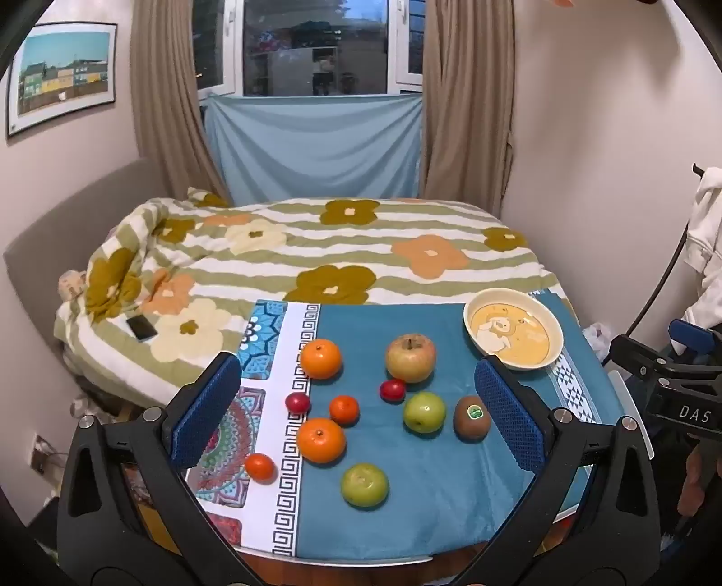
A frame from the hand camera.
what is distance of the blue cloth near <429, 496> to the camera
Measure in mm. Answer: 242
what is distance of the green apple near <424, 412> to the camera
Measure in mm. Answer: 298
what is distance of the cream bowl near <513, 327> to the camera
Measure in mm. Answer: 460
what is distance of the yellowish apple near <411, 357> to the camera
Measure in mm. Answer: 353
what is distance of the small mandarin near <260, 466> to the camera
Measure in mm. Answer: 247
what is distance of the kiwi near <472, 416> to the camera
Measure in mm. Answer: 295
